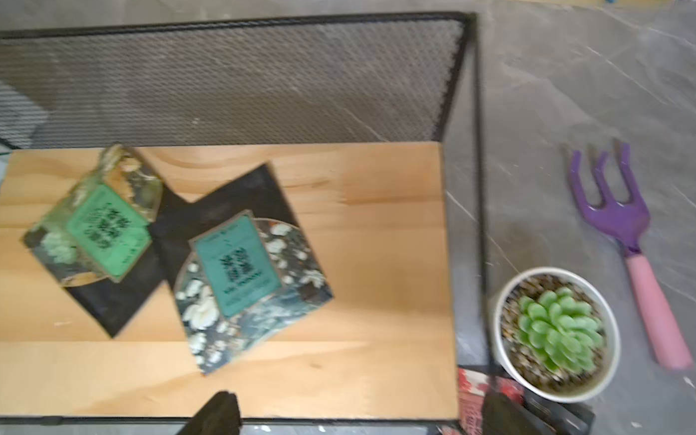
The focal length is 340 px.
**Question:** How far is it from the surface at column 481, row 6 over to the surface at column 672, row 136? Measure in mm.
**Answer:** 278 mm

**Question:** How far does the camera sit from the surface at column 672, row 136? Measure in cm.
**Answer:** 38.7 cm

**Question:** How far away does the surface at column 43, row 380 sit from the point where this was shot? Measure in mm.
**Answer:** 185 mm

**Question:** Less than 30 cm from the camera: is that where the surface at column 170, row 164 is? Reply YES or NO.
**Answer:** YES

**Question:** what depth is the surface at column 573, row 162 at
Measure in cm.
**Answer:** 37.4 cm

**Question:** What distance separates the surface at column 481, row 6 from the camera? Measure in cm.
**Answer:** 46.1 cm

